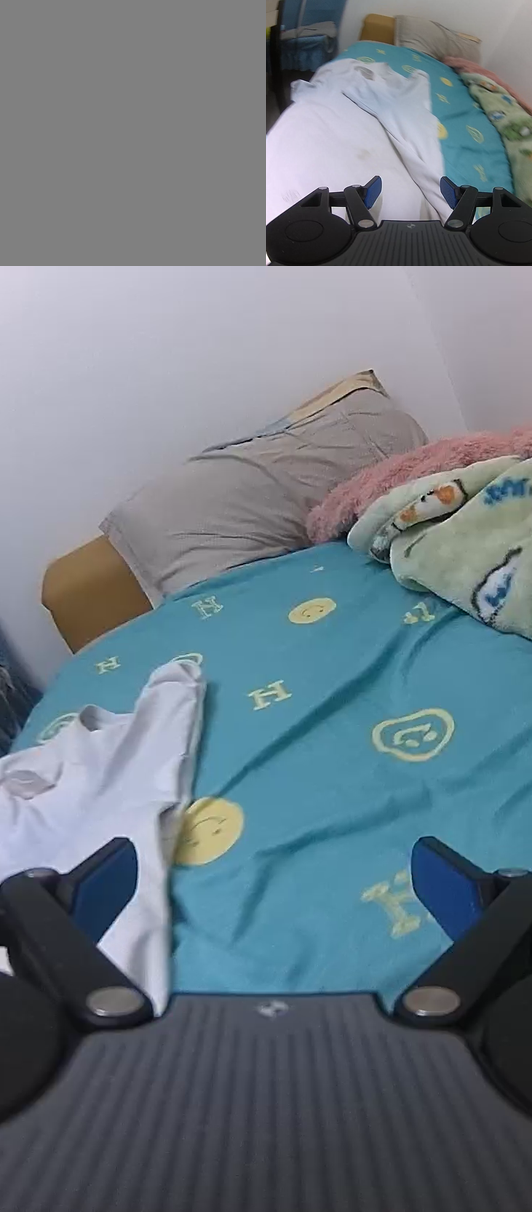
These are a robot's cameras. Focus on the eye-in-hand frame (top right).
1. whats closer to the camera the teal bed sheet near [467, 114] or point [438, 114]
Point [438, 114]
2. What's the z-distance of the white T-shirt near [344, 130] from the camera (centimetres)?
About 31.5 cm
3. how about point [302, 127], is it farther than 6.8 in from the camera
Yes
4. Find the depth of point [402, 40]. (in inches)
About 33.8 in
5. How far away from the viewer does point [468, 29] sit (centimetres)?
About 94.7 cm
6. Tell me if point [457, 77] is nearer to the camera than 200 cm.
Yes
